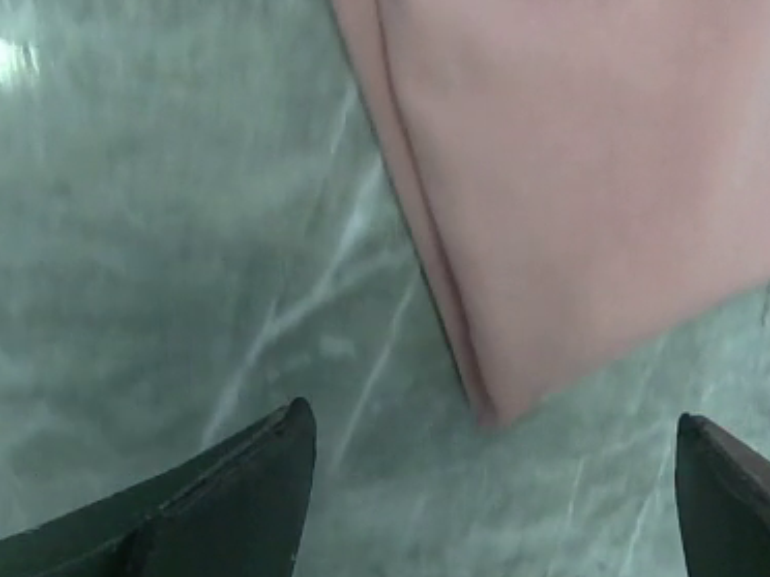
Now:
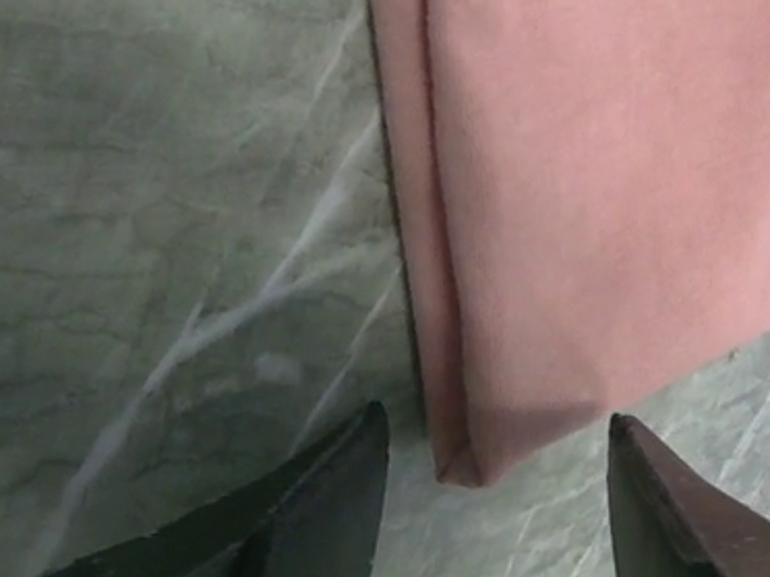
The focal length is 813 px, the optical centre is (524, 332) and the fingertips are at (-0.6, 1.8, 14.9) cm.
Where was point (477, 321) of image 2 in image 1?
[471, 294]
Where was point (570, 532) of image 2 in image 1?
[626, 482]
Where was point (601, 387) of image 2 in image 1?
[590, 339]
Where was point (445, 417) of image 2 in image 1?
[472, 378]
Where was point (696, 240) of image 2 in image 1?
[656, 215]
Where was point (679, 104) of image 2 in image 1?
[621, 114]
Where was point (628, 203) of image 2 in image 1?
[587, 197]
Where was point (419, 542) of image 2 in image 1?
[479, 484]
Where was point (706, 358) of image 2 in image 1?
[692, 309]
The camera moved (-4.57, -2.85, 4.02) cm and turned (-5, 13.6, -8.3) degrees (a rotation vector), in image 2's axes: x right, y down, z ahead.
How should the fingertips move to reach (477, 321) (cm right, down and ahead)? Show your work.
Same point in image 1: (471, 294)
Lens distortion: small
Corrected for the turn = (471, 294) rotated by (5, -13.6, 8.3) degrees = (281, 197)
Shift in x = 281 − 477 = -196 px
Pixels from centre = 281 − 524 = -243 px
Depth = (focal length × move right − pixels from centre × move ahead) / shift = (813 × (-4.57) − (-243) × 4.02) / (-196) = (-3715.41 − (-976.86)) / (-196) = -2738.55 / (-196) = 14.0 cm
Right of the camera = (x − centre x) × depth / focal length = (477 − 524) × 14.0 / 813 = -0.8 cm
Down from the camera = (y − centre y) × depth / focal length = (321 − 332) × 14.0 / 813 = -0.2 cm
Offset = (right, down, depth) − fingertips = (-0.8, -0.2, 14.0) − (-0.6, 1.8, 14.9) = (-0.2, -2.0, -0.9) cm
Between the fingers? no
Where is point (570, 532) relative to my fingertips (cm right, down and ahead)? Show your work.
Same point in image 1: (626, 482)
Lens distortion: small
Corrected for the turn = (626, 482) rotated by (5, -13.6, 8.3) degrees = (415, 409)
Shift in x = 415 − 570 = -155 px
Pixels from centre = 415 − 524 = -109 px
Depth = (focal length × move right − pixels from centre × move ahead) / shift = (813 × (-4.57) − (-109) × 4.02) / (-155) = (-3715.41 − (-438.18)) / (-155) = -3277.23 / (-155) = 21.1 cm
Right of the camera = (x − centre x) × depth / focal length = (570 − 524) × 21.1 / 813 = 1.2 cm
Down from the camera = (y − centre y) × depth / focal length = (532 − 332) × 21.1 / 813 = 5.2 cm
Offset = (right, down, depth) − fingertips = (1.2, 5.2, 21.1) − (-0.6, 1.8, 14.9) = (1.8, 3.4, 6.2) cm
Between the fingers? no
